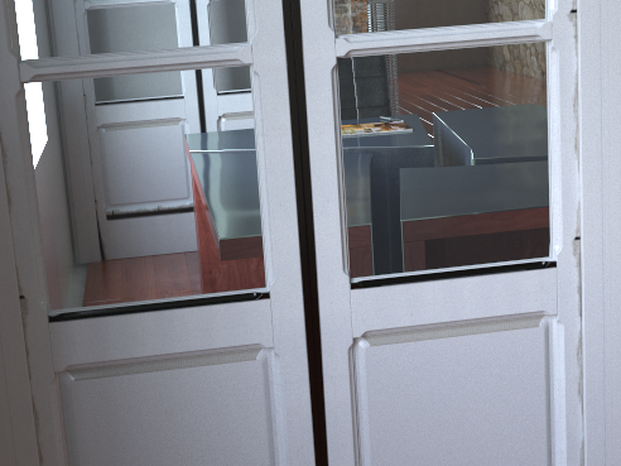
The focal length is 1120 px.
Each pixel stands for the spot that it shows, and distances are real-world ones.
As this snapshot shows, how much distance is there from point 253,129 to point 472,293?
0.52 m

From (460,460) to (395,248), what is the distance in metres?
0.45

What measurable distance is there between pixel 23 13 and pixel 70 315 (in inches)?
21.2

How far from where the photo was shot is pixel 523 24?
202cm

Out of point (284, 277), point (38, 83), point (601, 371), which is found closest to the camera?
point (38, 83)

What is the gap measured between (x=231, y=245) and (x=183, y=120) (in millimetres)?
246

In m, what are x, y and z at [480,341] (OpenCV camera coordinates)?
(0.33, 0.21, 2.16)

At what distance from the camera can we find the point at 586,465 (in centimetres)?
223

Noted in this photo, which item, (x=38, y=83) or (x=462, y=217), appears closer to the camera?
(x=38, y=83)

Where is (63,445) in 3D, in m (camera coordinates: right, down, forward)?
(-0.45, 0.39, 2.07)

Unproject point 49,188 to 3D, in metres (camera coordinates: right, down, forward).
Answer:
(-0.46, -0.08, 1.96)

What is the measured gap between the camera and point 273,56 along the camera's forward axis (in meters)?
1.95

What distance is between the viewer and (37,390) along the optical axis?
2.03 meters

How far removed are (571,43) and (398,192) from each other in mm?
416

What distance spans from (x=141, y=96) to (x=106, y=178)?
0.16 m

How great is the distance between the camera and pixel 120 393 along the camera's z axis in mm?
2065

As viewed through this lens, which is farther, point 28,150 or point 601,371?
point 601,371

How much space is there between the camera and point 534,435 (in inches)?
87.5

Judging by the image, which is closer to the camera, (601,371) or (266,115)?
(266,115)

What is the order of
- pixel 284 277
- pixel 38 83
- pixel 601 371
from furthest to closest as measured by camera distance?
pixel 601 371
pixel 284 277
pixel 38 83

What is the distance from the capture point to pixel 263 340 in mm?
2073

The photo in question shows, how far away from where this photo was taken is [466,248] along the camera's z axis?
83.2 inches

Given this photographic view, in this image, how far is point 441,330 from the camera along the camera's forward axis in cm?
215
